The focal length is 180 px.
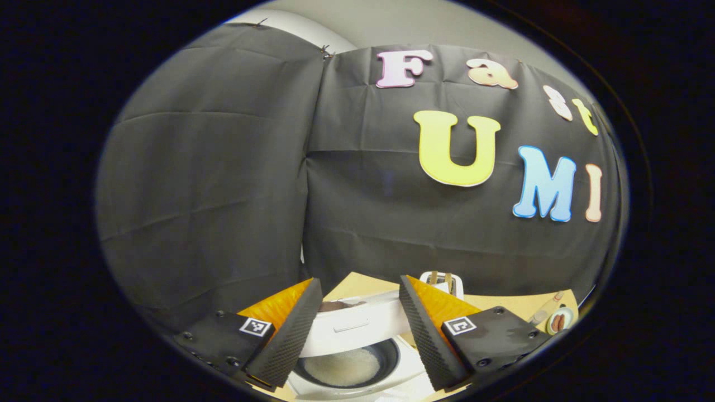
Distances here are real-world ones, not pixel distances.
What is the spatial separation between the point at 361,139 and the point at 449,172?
0.410 metres

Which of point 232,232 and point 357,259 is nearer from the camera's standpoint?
point 232,232

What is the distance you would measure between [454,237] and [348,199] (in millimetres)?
499

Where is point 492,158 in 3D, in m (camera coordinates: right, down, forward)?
(0.522, -0.199, 0.522)

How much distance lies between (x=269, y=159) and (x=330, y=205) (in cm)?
37.6

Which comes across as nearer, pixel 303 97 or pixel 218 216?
pixel 218 216

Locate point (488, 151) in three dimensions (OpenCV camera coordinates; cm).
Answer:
(50.8, -23.2, 52.4)

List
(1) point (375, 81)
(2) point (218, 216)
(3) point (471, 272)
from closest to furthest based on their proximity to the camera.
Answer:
(2) point (218, 216), (3) point (471, 272), (1) point (375, 81)

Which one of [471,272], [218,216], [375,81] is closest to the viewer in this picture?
[218,216]

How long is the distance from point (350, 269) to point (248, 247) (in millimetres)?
514

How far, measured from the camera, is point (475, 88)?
19.16 inches

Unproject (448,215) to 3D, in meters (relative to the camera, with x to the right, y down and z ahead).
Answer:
(0.361, 0.052, 0.637)

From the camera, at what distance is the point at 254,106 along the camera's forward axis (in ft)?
1.799

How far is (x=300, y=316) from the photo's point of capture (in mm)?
88

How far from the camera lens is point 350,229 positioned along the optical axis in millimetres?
824

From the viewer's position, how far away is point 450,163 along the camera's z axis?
0.605 m

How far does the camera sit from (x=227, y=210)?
548 mm

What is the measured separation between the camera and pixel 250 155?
595mm

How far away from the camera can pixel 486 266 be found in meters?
0.573

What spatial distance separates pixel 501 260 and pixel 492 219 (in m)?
0.223

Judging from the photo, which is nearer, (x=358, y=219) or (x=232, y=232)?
(x=232, y=232)

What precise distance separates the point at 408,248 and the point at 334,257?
0.390 meters

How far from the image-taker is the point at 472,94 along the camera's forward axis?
50.3 cm
